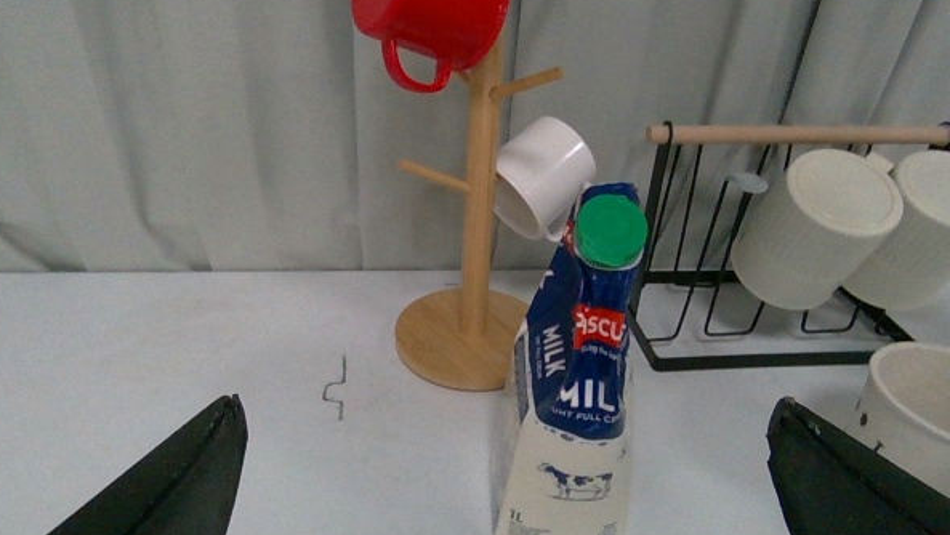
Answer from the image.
Question: If the green cap seen at (609, 234) were spun around to face directly away from the wooden mug tree seen at (454, 333), which side of the picture would it be facing, left or right?
Answer: right

Question: Suppose the picture is drawn on a screen starting at its top row. Which shows up first, the green cap seen at (609, 234) or the wooden mug tree seen at (454, 333)?
Answer: the green cap

Question: If an editor dragged the two together until they overlapped, respecting occlusion by depth, which of the green cap seen at (609, 234) or the wooden mug tree seen at (454, 333) would get covered?
Answer: the wooden mug tree

Question: Reading this photo left to right like a line of text, which comes first, the green cap seen at (609, 234) or the wooden mug tree seen at (454, 333)?
Answer: the wooden mug tree

Question: If y increases upward from the bottom of the image, is the y of the small white cup seen at (545, 165) minus the y of the wooden mug tree seen at (454, 333) positive or negative?
Answer: positive

